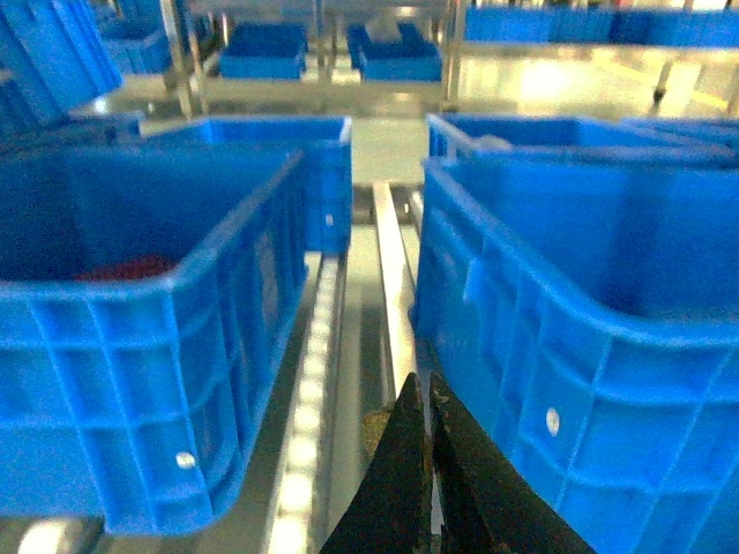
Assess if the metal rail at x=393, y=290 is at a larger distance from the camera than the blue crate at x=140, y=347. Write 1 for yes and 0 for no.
1

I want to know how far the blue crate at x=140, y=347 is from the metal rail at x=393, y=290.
40.2 cm

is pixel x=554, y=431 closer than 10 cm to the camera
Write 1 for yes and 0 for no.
0

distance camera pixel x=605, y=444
18.7 cm

